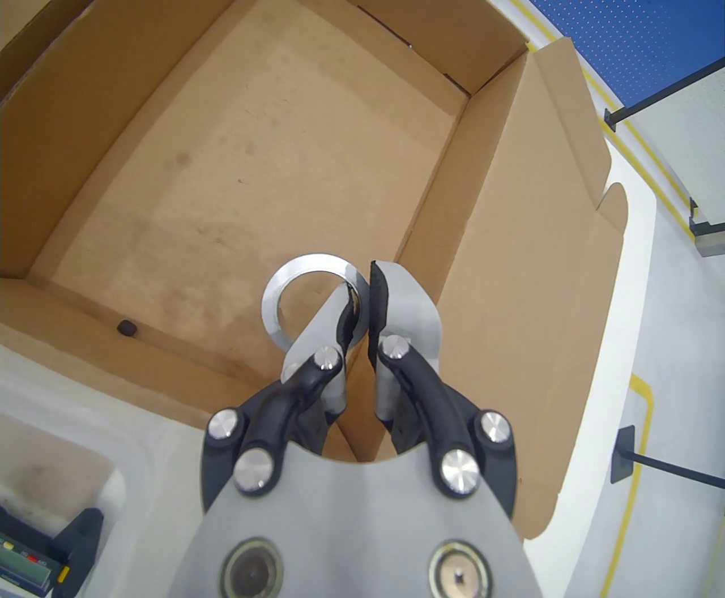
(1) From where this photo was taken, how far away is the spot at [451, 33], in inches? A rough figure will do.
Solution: The camera is 8 in from the spot at [451, 33].
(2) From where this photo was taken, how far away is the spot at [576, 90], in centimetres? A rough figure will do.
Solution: Approximately 23 cm.
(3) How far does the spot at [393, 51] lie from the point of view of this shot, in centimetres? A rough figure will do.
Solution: I'd estimate 23 cm.
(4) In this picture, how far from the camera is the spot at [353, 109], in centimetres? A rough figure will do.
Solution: Somewhere near 21 cm.
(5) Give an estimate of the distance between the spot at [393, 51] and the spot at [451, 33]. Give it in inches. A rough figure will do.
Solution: About 2 in, straight-line.
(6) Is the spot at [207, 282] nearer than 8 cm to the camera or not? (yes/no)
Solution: No.
